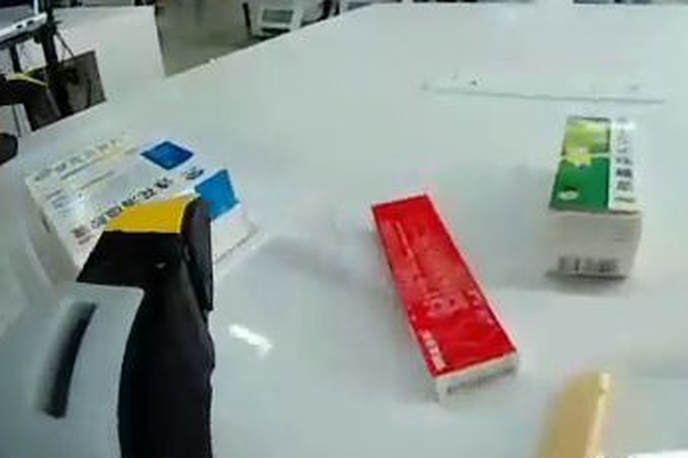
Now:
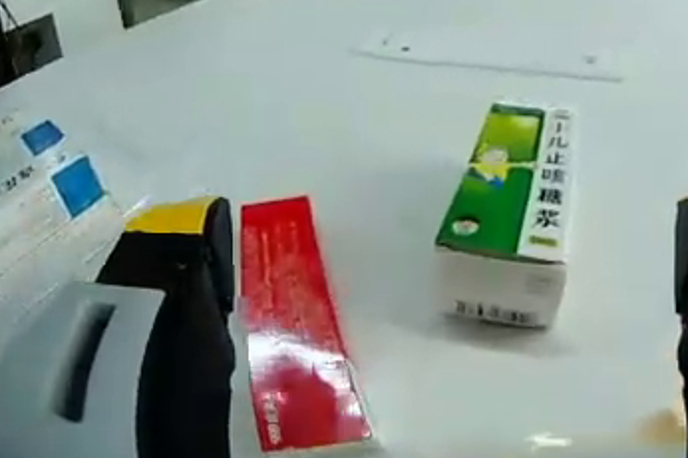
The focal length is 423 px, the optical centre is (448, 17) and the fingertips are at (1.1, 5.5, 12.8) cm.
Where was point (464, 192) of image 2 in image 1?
[561, 174]
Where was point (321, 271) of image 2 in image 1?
[452, 245]
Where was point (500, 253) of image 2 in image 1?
[596, 209]
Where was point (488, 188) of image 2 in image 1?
[579, 170]
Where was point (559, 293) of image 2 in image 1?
[636, 245]
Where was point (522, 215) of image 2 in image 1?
[607, 184]
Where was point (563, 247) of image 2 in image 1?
[638, 205]
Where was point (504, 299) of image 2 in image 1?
[596, 250]
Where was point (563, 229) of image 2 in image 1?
[637, 193]
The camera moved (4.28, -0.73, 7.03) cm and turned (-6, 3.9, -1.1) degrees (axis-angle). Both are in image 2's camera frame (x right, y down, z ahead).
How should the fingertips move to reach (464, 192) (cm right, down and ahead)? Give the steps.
Same point in image 1: (561, 174)
Lens distortion: too large to triangulate
Depth by eye ~ 17.1 cm
Right of the camera ~ 0.7 cm
Down from the camera ~ 7.5 cm
Offset = (right, down, depth) - fingertips = (0.7, 7.5, 17.1) - (1.1, 5.5, 12.8) = (-0.4, 2.0, 4.3) cm
Would closing now pinch that exact spot? no
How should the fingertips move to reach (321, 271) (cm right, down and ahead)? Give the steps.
Same point in image 1: (452, 245)
Lens distortion: too large to triangulate
Depth by eye ~ 15.8 cm
Right of the camera ~ -5.7 cm
Down from the camera ~ 11.4 cm
Offset = (right, down, depth) - fingertips = (-5.7, 11.4, 15.8) - (1.1, 5.5, 12.8) = (-6.8, 5.9, 3.0) cm
Would closing now pinch that exact spot? no
